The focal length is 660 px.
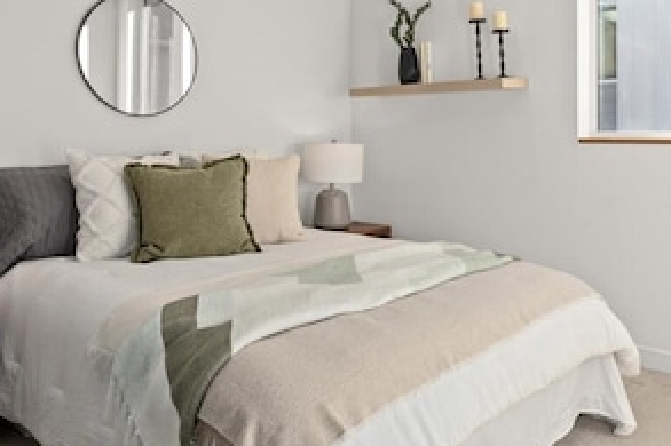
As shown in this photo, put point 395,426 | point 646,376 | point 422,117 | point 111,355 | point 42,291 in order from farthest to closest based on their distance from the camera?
1. point 422,117
2. point 646,376
3. point 42,291
4. point 111,355
5. point 395,426

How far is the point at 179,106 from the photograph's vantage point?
356cm

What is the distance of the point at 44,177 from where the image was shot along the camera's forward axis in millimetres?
2915

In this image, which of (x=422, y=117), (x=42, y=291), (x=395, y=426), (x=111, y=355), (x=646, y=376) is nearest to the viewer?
(x=395, y=426)

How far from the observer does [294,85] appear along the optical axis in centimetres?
408

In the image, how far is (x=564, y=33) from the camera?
3.21 metres

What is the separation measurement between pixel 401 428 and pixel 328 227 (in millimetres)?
2373

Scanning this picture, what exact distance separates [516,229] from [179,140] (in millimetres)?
1878

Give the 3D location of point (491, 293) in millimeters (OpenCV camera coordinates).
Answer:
(517, 225, 2136)

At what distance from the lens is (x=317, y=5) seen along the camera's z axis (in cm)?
413

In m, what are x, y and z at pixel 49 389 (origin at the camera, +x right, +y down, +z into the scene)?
(-0.90, 0.52, 2.34)

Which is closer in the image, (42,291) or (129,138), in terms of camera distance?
(42,291)

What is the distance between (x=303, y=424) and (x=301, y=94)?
2905 mm

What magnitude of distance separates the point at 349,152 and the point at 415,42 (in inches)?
31.9

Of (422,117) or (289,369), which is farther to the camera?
(422,117)

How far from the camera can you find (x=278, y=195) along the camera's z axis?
322 centimetres

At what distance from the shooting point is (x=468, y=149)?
3.75m

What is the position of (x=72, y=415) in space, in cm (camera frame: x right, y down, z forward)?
(-78, 57, 222)

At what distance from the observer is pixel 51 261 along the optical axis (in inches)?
109

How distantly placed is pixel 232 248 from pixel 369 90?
165cm

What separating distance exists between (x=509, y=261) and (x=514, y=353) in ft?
2.10

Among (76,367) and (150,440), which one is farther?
(76,367)

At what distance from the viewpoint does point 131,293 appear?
7.31ft
